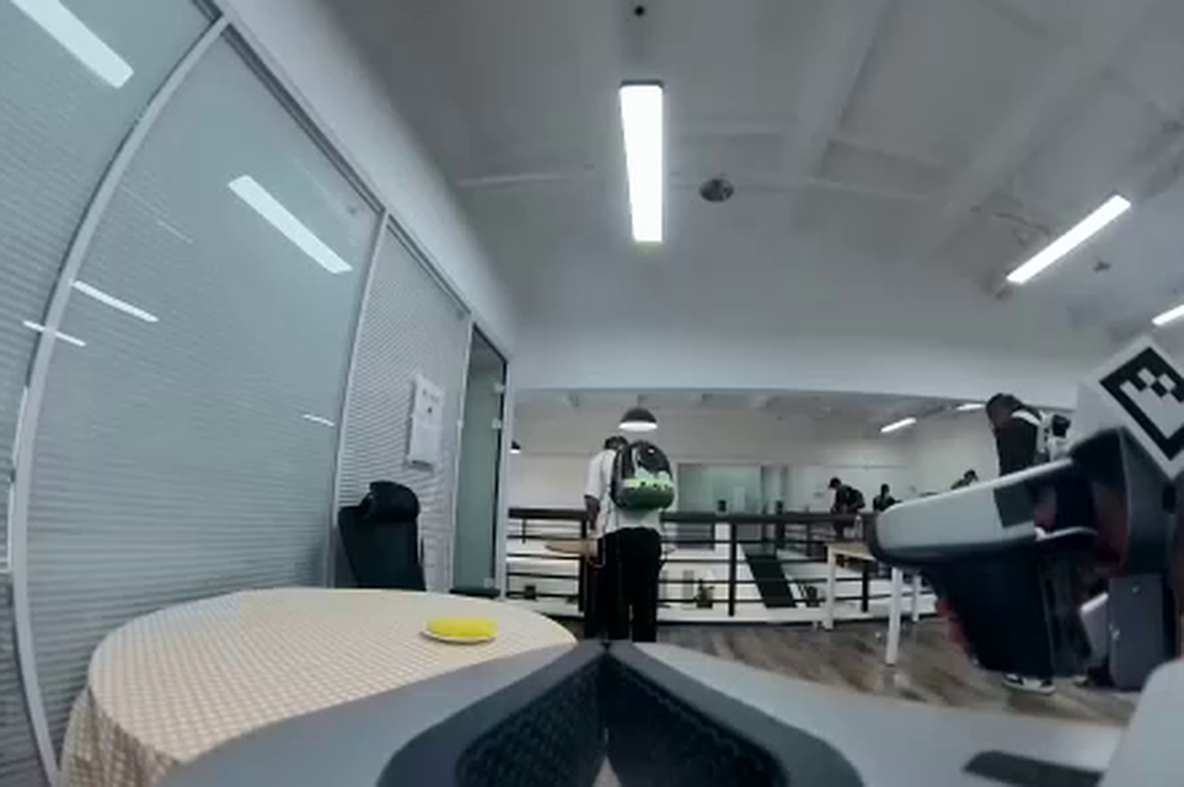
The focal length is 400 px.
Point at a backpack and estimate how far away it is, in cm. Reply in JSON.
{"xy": [641, 467], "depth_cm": 211.9}
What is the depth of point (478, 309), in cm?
277.9
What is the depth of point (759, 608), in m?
3.572
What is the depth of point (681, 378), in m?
3.438
